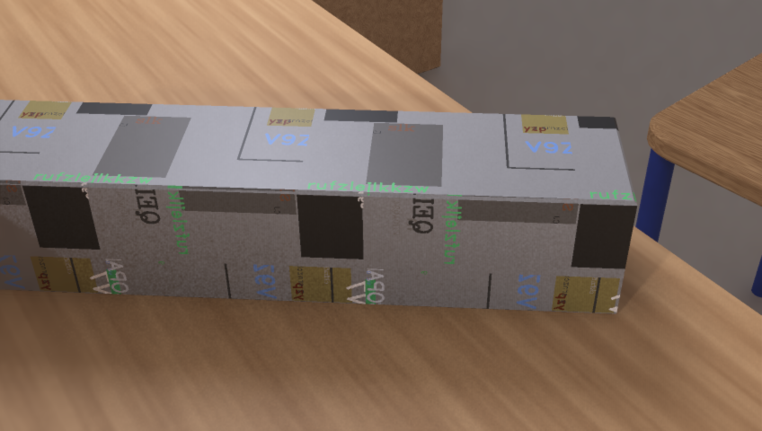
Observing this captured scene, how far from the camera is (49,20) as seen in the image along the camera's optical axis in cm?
38.8

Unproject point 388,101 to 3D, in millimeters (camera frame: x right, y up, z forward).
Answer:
(3, 40, 335)

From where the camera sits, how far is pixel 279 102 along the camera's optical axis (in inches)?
13.15

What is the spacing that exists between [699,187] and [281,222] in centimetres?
159.7

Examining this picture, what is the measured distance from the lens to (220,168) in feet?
0.777

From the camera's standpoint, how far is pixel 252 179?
233 millimetres

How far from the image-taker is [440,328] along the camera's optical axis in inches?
9.57

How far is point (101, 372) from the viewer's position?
0.759ft

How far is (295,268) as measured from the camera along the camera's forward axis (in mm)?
244

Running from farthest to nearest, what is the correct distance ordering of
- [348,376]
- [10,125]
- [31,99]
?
[31,99]
[10,125]
[348,376]

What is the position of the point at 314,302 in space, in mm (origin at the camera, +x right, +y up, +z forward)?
(-18, -23, 251)

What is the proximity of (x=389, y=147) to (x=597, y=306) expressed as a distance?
6.7 centimetres

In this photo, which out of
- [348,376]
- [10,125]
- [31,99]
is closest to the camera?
[348,376]

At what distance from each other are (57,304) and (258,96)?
0.382 ft

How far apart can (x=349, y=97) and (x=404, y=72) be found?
0.089ft

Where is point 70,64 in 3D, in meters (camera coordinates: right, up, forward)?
(-0.117, 0.057, 0.358)

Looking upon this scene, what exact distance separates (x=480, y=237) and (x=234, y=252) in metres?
0.062

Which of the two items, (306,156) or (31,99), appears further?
(31,99)

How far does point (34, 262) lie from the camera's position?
0.248 meters

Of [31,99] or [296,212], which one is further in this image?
[31,99]

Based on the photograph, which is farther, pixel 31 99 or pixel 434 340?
pixel 31 99

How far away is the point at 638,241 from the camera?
271mm

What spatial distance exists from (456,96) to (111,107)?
1747 mm
